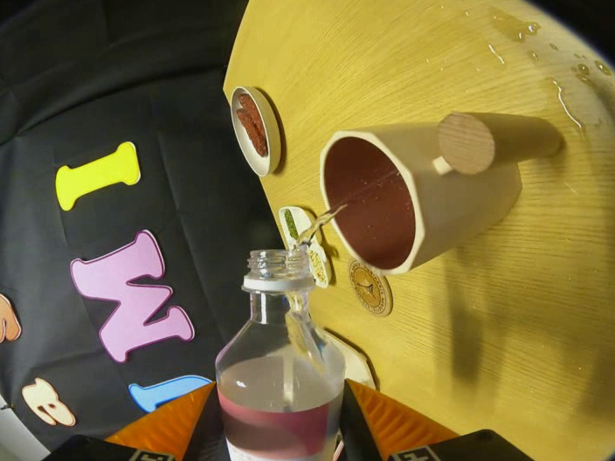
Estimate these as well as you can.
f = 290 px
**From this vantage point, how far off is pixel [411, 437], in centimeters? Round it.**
It's 7 centimeters away.

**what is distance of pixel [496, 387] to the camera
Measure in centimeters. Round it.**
I'd say 21 centimeters.

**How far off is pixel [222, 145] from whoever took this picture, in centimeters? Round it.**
Looks like 77 centimeters.

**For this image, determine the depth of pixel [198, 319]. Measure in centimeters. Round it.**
67 centimeters from the camera.

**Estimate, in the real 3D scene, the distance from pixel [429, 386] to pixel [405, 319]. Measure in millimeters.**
~124 millimeters

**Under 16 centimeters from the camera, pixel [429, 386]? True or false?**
False

